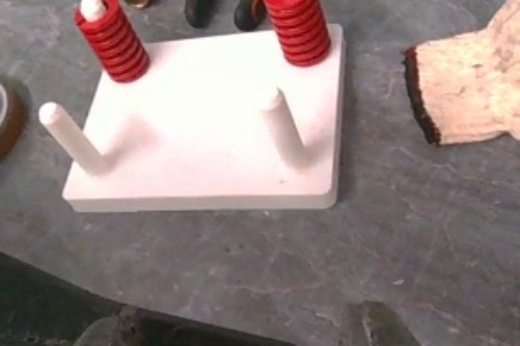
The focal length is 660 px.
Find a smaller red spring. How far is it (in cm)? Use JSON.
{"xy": [113, 39], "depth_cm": 39.8}
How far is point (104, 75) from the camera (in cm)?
43.5
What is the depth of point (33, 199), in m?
0.41
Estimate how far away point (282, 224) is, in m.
0.34
